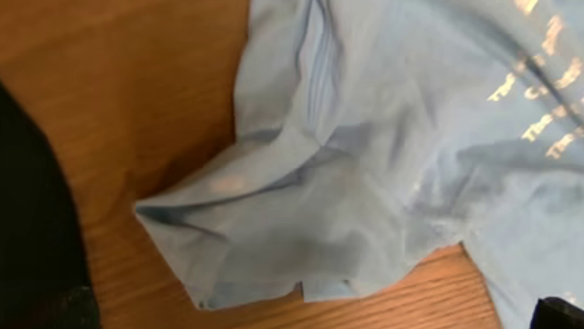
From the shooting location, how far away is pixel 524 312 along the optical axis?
0.309 metres

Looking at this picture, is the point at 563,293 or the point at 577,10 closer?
the point at 577,10

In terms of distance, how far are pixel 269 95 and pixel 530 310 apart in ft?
0.760

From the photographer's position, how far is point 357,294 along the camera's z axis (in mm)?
308

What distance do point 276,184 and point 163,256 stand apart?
0.089 metres

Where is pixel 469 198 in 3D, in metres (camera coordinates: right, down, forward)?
(0.118, 0.022, 0.295)

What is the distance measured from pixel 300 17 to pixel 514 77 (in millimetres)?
141

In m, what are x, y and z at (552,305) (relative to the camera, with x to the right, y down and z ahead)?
(0.051, 0.027, 0.086)

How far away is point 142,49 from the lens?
280 mm

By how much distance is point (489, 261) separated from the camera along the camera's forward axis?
0.993ft

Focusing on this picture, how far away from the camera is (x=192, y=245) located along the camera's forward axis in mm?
302

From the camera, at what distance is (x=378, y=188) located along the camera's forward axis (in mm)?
294

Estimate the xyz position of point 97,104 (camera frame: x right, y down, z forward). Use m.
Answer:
(-0.120, -0.037, 0.286)

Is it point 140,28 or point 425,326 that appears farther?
point 425,326

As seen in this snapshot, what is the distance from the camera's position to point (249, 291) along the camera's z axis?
30.8 centimetres

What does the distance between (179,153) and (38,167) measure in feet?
0.283

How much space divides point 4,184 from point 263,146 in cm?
16.0

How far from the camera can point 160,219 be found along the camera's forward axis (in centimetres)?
29.9

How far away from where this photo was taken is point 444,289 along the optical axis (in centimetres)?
30.7

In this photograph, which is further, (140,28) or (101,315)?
(101,315)

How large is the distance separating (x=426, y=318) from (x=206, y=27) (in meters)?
0.241
